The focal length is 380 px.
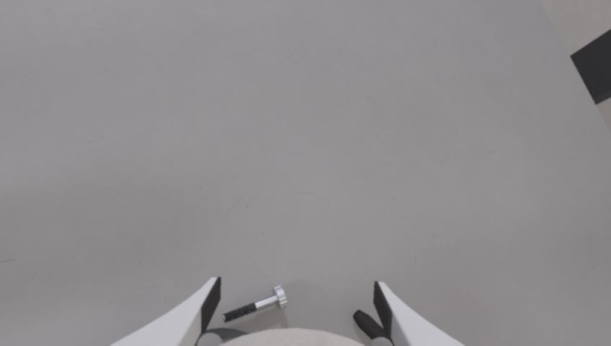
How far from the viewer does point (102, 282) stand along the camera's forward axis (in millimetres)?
220

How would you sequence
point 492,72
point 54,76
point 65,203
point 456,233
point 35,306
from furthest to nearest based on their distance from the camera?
point 492,72 → point 456,233 → point 54,76 → point 65,203 → point 35,306

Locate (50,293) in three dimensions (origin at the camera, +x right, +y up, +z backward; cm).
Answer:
(-14.0, -6.6, -21.1)

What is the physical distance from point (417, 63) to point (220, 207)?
223 mm

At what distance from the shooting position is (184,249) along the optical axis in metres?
0.239

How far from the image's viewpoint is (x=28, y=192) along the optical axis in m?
0.224

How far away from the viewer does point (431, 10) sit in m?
0.381

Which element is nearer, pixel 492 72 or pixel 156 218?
pixel 156 218

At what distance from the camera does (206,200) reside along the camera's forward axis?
0.831 ft

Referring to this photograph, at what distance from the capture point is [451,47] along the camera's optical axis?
0.372 metres

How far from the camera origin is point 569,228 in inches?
13.37

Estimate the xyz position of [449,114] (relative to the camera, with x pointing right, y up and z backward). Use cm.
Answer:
(12.8, 5.2, -34.2)

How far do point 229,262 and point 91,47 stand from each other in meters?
0.175

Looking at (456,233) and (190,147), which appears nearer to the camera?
(190,147)

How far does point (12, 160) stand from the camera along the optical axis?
0.227 metres

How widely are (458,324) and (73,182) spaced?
27.5cm

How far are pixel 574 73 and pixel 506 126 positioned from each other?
0.134 metres

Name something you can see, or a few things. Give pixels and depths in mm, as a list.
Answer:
- plug [369, 326]: 247 mm
- bolt [259, 305]: 232 mm
